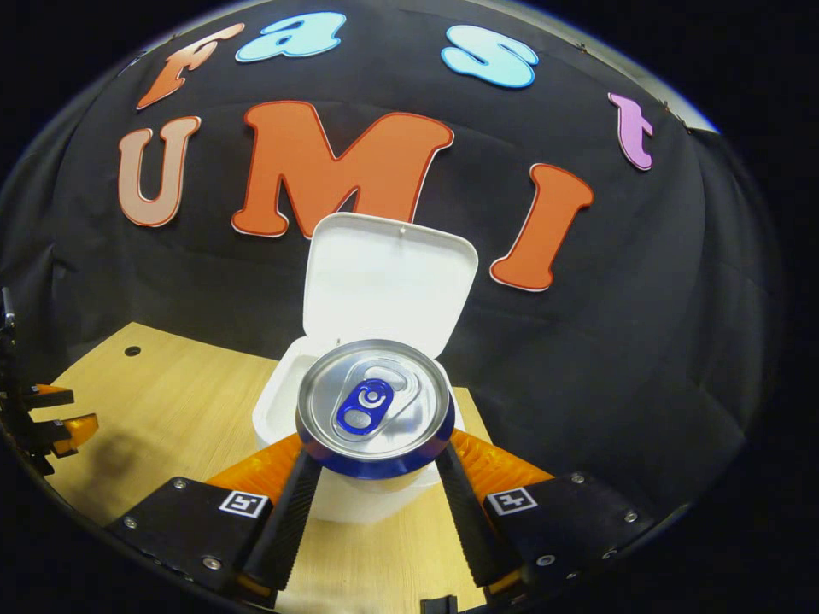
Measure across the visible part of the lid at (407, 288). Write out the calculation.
Physical span ≈ 18.7 cm
Edge pixels: (307, 273), (466, 297)
Span in the image = √((466 - 307)² + (297 - 273)²) = 161 px
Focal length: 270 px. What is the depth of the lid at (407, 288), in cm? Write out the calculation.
Depth = focal length × physical span / span in the image = 270 × 18.7 / 161 = 31.4 cm
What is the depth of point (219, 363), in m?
0.524
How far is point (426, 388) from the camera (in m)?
0.088
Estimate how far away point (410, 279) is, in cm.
30.0
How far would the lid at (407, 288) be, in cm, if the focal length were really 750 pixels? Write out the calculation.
Depth = focal length × physical span / span in the image = 750 × 18.7 / 161 = 87.1 cm
